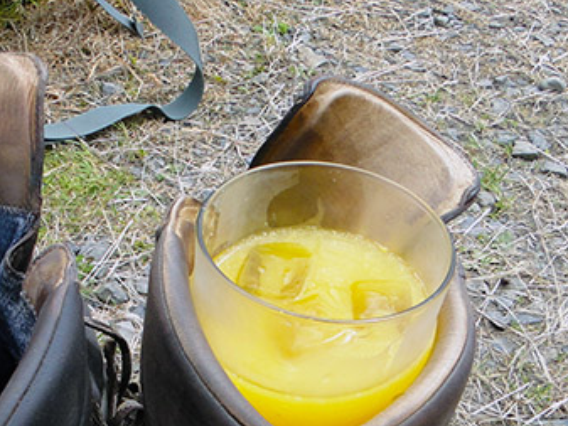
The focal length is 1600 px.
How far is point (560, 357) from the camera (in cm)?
76.9
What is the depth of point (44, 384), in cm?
51.3
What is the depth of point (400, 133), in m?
0.615
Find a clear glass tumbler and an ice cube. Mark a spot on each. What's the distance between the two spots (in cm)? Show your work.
Clear glass tumbler: at (319, 290), depth ≈ 55.2 cm
Ice cube: at (275, 271), depth ≈ 56.0 cm
Offset in the image plane ≈ 1.6 cm
Depth offset = 56.0 - 55.2 = 0.8 cm
Total distance = √(offset in the image plane² + depth offset²) = √(1.6² + 0.8²) = 1.8 cm
